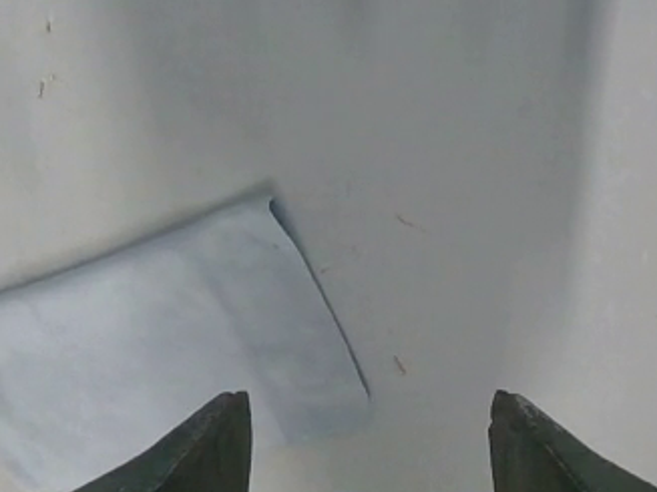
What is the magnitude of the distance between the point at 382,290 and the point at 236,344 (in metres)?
0.048

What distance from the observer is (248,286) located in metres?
0.217

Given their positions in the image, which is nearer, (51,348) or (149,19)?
(149,19)

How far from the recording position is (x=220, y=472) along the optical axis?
11.8cm

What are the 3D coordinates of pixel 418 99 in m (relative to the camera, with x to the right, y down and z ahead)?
(0.021, -0.034, 0.185)

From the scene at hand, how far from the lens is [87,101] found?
21.1cm

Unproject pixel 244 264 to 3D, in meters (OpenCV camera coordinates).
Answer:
(-0.023, 0.005, 0.215)

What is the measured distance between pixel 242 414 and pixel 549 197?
91 mm

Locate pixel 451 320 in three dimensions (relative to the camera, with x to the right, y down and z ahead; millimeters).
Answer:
(32, 19, 203)

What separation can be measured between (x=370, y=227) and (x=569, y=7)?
6.9 cm

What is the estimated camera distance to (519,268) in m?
0.192

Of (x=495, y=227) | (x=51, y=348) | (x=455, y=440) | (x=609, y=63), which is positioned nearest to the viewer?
(x=609, y=63)

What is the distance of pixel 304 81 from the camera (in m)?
0.192

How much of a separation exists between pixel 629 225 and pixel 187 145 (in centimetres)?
11.1

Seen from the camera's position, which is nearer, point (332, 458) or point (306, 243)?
point (306, 243)

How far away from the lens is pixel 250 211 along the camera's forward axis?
20.8 centimetres

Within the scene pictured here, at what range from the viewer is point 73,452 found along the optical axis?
10.27 inches

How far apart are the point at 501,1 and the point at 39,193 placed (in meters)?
0.135

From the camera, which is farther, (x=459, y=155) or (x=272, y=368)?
(x=272, y=368)

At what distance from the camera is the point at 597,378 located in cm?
19.6

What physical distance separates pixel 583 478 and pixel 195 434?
5.6 centimetres

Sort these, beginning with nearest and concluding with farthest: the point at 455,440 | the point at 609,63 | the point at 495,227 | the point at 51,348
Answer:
the point at 609,63
the point at 495,227
the point at 455,440
the point at 51,348

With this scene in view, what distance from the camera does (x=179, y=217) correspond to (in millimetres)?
216
